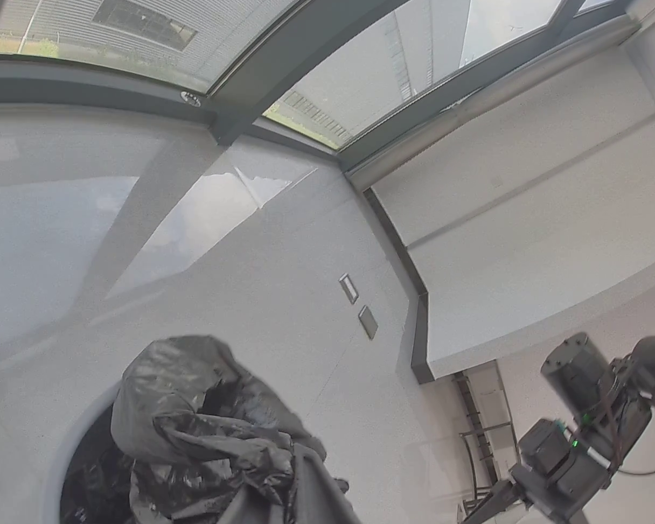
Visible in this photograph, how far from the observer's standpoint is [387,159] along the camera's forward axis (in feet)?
6.907

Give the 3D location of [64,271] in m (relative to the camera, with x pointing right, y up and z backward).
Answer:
(-0.383, 0.001, -0.301)

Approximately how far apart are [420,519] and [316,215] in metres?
1.384

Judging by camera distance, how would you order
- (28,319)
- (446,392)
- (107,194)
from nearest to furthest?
(28,319), (107,194), (446,392)

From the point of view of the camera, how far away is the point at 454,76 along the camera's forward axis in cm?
181.3

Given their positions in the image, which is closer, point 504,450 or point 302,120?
point 302,120

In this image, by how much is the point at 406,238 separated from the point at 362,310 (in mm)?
1483

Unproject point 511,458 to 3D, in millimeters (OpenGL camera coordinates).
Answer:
(1974, -1861, -2167)

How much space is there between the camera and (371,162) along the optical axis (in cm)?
214.0

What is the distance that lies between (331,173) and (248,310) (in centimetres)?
147.6

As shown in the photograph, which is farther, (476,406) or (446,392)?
(476,406)

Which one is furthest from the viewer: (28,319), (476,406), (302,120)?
(476,406)

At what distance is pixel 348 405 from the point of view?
0.767m

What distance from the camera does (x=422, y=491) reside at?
0.937m

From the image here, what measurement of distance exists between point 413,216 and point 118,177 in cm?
230.7

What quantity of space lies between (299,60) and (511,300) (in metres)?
1.614

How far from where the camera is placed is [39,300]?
251mm

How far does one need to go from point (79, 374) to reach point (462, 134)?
2.667m

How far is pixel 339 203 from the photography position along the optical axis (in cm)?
169.2

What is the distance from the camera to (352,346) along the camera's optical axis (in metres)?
0.965

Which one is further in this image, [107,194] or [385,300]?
[385,300]

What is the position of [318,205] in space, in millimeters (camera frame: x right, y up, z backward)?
(-39, 270, -1351)

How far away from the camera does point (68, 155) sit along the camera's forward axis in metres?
0.377
